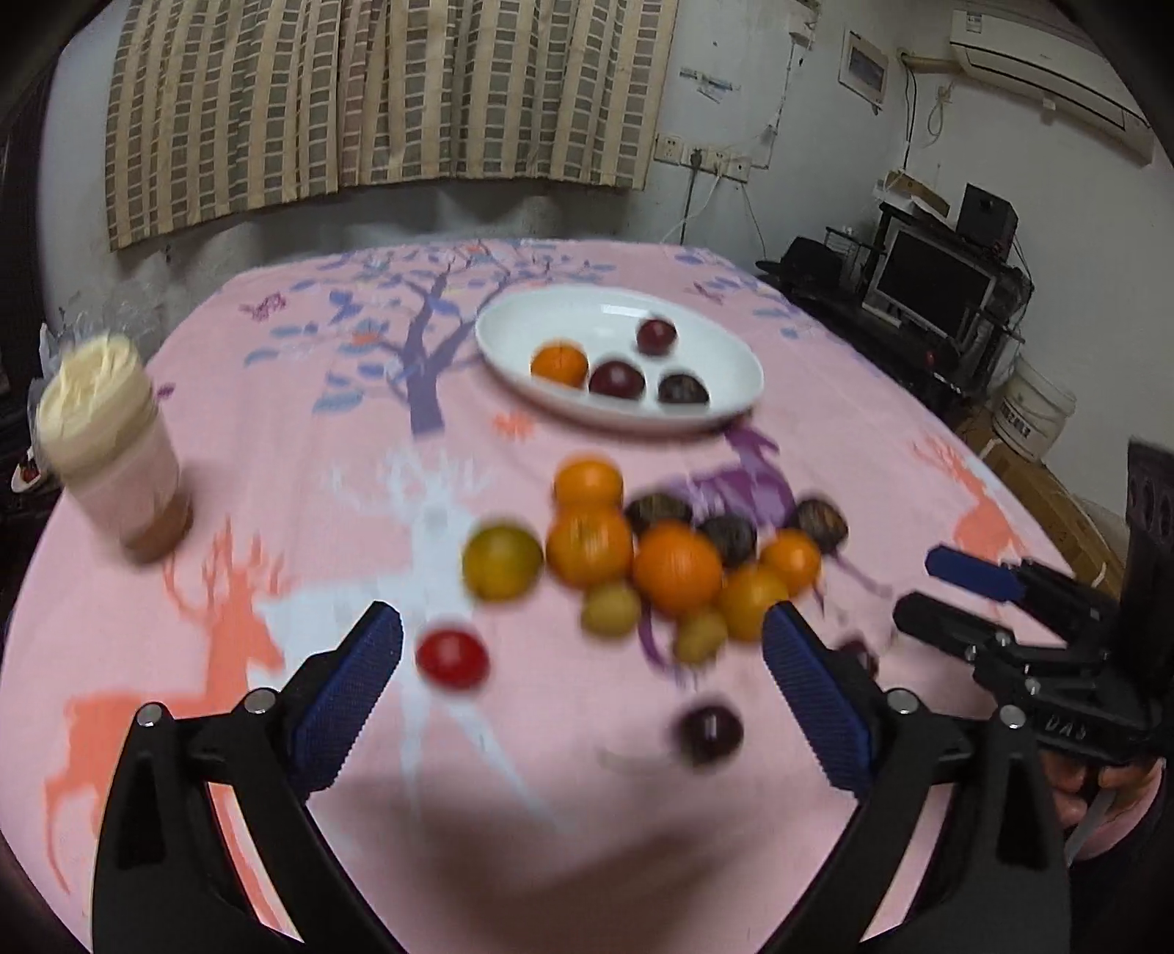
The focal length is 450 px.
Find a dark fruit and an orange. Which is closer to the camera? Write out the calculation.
Dark fruit: at (613, 379), depth ≈ 31.0 cm
Orange: at (679, 564), depth ≈ 19.9 cm
Comparison: 19.9 < 31.0
Closer to the camera: orange
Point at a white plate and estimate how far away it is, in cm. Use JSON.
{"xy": [601, 319], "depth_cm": 45.9}
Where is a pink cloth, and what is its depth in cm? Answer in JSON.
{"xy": [344, 435], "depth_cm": 28.2}
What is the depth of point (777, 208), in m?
1.206
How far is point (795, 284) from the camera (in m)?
1.163
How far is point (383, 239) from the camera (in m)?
0.950
